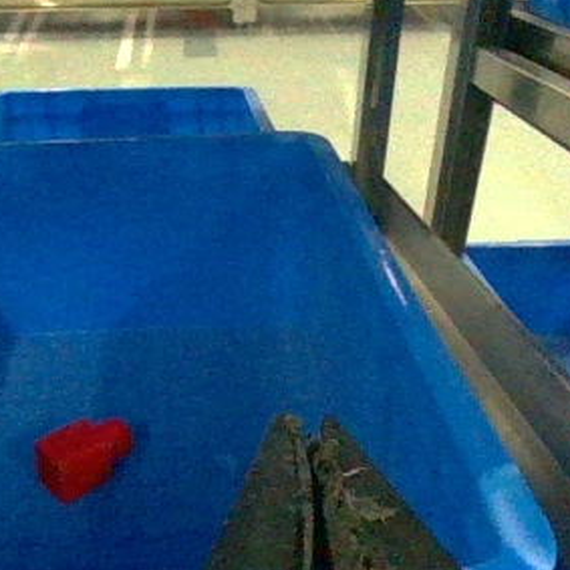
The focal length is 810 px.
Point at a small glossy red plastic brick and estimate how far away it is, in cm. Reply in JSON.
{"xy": [79, 454], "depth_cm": 49.0}
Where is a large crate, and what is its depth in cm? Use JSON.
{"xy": [196, 111], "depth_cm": 102.1}
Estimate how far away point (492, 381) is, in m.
0.657
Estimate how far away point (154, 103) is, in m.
1.029
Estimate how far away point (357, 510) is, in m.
0.082
